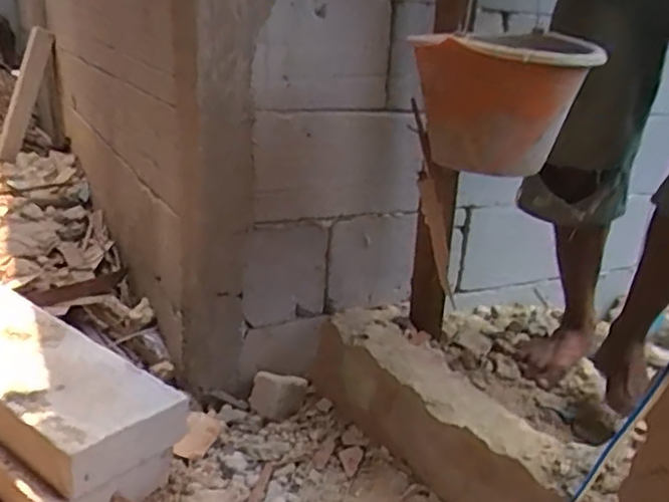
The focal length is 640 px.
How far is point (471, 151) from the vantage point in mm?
855

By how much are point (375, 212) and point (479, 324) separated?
1.049 ft

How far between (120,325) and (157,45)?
0.640m

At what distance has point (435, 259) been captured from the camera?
3.783 ft

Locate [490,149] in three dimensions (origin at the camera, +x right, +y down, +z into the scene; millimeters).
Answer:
(204, -133, 831)

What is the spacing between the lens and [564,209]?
110.2 centimetres

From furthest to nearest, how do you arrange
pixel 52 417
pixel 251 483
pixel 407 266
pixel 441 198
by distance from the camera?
pixel 407 266 > pixel 441 198 > pixel 251 483 > pixel 52 417

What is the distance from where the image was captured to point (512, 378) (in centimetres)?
117.0

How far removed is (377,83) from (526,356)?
0.583 metres

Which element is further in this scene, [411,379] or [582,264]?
[582,264]

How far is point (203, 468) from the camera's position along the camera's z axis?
1022mm

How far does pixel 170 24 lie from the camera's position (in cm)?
111.8

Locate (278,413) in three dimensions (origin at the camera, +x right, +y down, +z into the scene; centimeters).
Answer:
(-10.3, 30.0, 117.6)

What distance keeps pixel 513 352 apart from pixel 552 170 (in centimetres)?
36.6

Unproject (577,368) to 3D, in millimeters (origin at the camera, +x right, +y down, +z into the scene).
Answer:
(469, 228, 1231)

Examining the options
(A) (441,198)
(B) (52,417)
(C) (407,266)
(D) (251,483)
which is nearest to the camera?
(B) (52,417)

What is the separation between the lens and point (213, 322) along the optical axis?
1.201m

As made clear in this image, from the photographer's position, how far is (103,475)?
84.7 cm

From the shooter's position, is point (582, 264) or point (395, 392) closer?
point (395, 392)

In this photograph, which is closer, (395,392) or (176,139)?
(395,392)

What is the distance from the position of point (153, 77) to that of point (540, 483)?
3.340ft

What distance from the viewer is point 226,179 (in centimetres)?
110.9

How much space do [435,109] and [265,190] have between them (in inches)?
14.53
